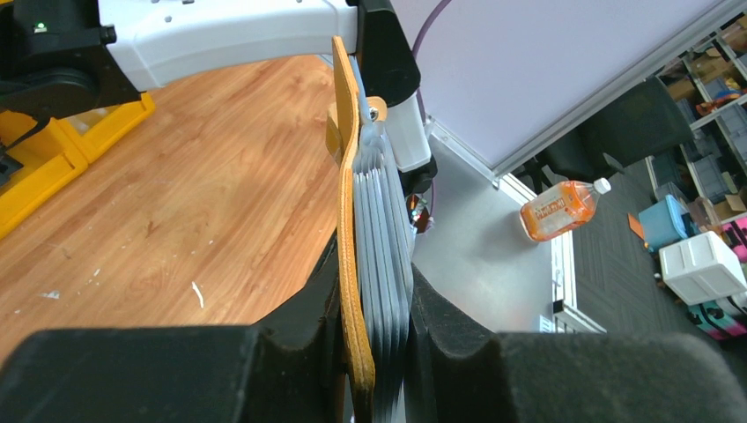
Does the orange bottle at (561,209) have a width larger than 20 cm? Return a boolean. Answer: false
